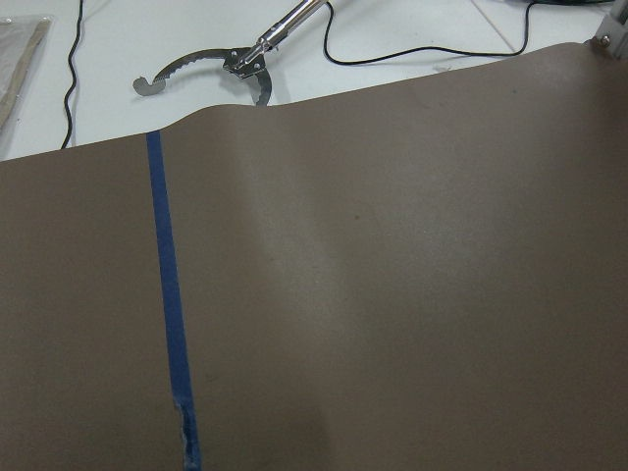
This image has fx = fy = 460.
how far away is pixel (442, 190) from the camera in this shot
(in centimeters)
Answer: 30.4 cm
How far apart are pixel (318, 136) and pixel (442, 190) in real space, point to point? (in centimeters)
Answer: 9.7 cm
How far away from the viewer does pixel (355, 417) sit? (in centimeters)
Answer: 22.7 cm
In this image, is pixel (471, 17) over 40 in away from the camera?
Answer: No
